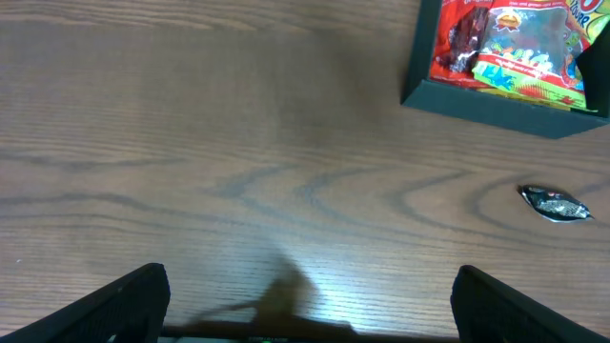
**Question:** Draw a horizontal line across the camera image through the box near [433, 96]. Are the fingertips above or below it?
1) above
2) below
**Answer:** 2

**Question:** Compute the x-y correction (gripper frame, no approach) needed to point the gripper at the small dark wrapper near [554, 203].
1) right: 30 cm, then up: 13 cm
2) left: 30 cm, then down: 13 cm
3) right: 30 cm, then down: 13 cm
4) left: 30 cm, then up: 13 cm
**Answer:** 3

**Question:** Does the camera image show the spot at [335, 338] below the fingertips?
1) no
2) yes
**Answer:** 2

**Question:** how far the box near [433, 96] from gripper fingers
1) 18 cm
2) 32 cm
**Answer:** 2

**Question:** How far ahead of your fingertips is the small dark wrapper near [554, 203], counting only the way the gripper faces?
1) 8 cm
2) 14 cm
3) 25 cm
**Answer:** 3

